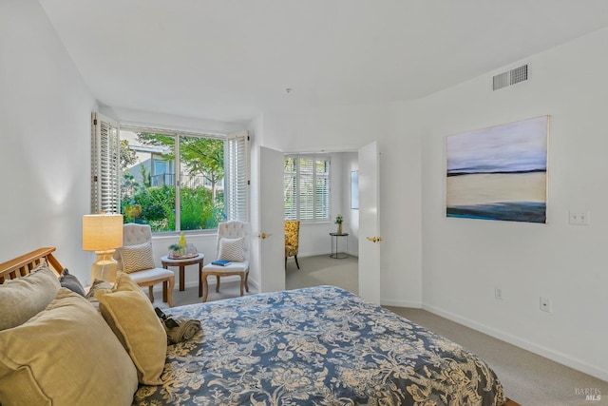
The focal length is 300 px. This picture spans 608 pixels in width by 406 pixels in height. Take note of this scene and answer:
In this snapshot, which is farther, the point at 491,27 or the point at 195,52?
the point at 195,52

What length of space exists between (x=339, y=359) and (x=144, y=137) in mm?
4506

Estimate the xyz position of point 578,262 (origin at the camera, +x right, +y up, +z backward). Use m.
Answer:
(2.25, -0.49, -2.46)

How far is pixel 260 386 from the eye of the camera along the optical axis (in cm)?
121

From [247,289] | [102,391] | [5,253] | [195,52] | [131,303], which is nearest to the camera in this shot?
[102,391]

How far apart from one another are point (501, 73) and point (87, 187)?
4635 millimetres

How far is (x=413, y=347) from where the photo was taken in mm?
1510

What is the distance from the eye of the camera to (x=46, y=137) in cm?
215

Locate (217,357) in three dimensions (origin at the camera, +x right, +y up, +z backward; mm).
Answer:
(-426, -754, -1466)

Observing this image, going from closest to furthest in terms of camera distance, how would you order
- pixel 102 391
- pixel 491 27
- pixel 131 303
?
pixel 102 391 → pixel 131 303 → pixel 491 27

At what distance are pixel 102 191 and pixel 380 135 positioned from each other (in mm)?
3693

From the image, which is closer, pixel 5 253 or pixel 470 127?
pixel 5 253

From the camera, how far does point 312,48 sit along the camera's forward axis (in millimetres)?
2588

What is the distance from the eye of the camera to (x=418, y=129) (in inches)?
151

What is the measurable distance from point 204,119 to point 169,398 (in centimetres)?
445

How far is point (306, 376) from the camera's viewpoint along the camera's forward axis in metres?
1.29

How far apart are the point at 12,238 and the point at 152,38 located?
5.75ft

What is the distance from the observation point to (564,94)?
2.53 metres

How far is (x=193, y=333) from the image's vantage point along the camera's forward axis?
66.4 inches

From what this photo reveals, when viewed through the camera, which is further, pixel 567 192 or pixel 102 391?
pixel 567 192

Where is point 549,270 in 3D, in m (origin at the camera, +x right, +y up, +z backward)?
(2.16, -0.59, -2.63)

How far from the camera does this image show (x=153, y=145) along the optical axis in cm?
468

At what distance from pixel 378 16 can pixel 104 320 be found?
7.89 feet
